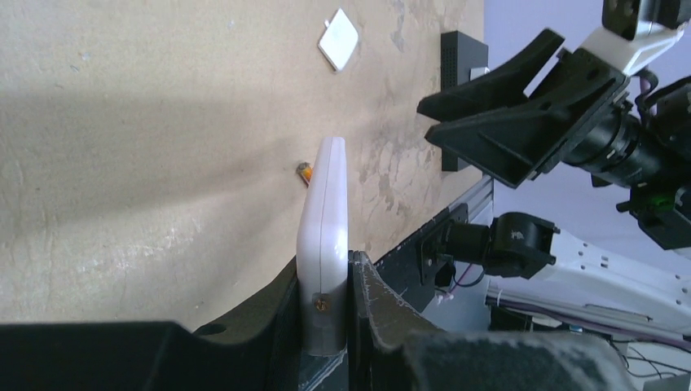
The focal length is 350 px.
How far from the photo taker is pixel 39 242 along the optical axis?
0.519ft

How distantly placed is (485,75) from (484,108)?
0.028m

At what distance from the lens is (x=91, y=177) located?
0.172 metres

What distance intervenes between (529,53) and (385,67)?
15.2cm

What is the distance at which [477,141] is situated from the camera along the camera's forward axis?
0.264 m

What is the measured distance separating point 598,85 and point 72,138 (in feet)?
0.996

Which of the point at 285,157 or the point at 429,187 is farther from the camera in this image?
the point at 429,187

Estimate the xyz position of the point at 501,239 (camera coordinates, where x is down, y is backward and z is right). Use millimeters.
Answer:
(56, -478, 206)

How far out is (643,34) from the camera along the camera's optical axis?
23.3 centimetres

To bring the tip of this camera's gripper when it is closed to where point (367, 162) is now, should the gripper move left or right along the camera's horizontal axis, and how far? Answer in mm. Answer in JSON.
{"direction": "right", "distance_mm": 25}

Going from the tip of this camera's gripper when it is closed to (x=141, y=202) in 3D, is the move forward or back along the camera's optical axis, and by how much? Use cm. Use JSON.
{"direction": "forward", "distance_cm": 4.5}

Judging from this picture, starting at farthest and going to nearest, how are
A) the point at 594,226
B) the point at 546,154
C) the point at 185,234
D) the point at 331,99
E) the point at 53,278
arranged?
the point at 594,226
the point at 331,99
the point at 546,154
the point at 185,234
the point at 53,278

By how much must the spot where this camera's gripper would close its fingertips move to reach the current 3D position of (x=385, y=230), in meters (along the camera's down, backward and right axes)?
(0.014, -0.273, 0.049)

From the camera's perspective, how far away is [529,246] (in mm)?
462

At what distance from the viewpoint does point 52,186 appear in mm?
160

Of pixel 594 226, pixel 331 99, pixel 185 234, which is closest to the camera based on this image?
pixel 185 234

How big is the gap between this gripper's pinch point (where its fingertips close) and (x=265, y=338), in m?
0.085

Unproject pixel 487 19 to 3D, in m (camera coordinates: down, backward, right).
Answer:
(-0.362, -0.700, 0.276)

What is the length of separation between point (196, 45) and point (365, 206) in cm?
22.7

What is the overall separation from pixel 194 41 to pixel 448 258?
17.36 inches

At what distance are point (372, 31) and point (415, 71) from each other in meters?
0.107

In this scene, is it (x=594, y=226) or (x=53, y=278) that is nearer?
(x=53, y=278)

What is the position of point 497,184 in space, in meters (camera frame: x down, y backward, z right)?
(-0.032, -0.795, 0.333)

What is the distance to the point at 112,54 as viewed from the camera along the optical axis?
17.4cm

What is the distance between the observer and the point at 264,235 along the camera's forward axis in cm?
26.8

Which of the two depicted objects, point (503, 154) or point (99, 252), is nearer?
point (99, 252)

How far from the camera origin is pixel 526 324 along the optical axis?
847mm
